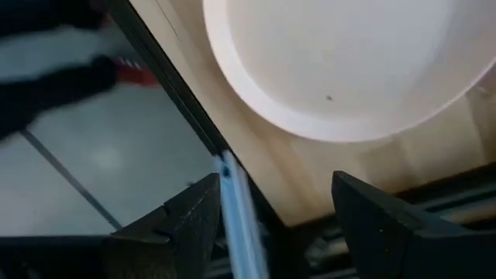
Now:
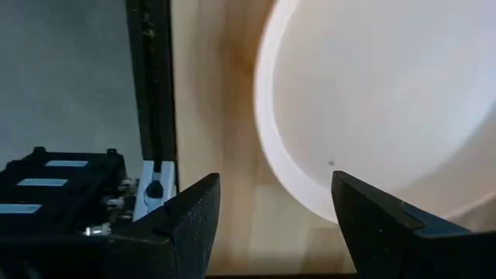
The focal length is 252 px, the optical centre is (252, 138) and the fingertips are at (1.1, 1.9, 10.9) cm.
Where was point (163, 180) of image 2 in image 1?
[228, 164]
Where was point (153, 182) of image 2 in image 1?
[224, 168]
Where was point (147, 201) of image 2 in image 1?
[226, 181]
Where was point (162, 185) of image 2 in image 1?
[228, 168]
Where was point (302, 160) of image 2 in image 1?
[306, 107]
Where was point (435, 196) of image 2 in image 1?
[447, 77]
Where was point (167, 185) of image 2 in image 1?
[231, 166]
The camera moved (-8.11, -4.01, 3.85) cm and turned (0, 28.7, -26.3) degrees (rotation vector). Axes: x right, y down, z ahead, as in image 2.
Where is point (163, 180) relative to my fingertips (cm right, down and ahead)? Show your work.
Match in image 1: (228, 164)
Lens distortion: small
With the camera's turn undone = (228, 164) rotated by (0, -28.7, 26.3) degrees = (74, 120)
Parallax in x = 74 − 163 = -89 px
Pixels from centre = 74 − 252 = -178 px
Depth = (focal length × move right − pixels from centre × move ahead) / parallax = (252 × (-8.11) − (-178) × 3.85) / (-89) = (-2043.72 − (-685.3)) / (-89) = -1358.42 / (-89) = 15.3 cm
Right of the camera = (x − centre x) × depth / focal length = (163 − 252) × 15.3 / 252 = -5.4 cm
Down from the camera = (y − centre y) × depth / focal length = (180 − 138) × 15.3 / 252 = 2.6 cm
From the fingertips = (right, down, depth) − fingertips = (-5.4, 2.6, 15.3) − (1.1, 1.9, 10.9) = (-6.5, 0.7, 4.4) cm
Between the fingers? no
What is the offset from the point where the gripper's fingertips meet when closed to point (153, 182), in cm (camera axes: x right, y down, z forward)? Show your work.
Match in image 1: (224, 168)
Lens distortion: small
With the camera's turn undone = (224, 168) rotated by (0, -28.7, 26.3) degrees = (66, 122)
Parallax in x = 66 − 153 = -87 px
Pixels from centre = 66 − 252 = -186 px
Depth = (focal length × move right − pixels from centre × move ahead) / parallax = (252 × (-8.11) − (-186) × 3.85) / (-87) = (-2043.72 − (-716.1)) / (-87) = -1327.62 / (-87) = 15.3 cm
Right of the camera = (x − centre x) × depth / focal length = (153 − 252) × 15.3 / 252 = -6.0 cm
Down from the camera = (y − centre y) × depth / focal length = (182 − 138) × 15.3 / 252 = 2.7 cm
From the fingertips = (right, down, depth) − fingertips = (-6.0, 2.7, 15.3) − (1.1, 1.9, 10.9) = (-7.1, 0.8, 4.4) cm
Between the fingers? no
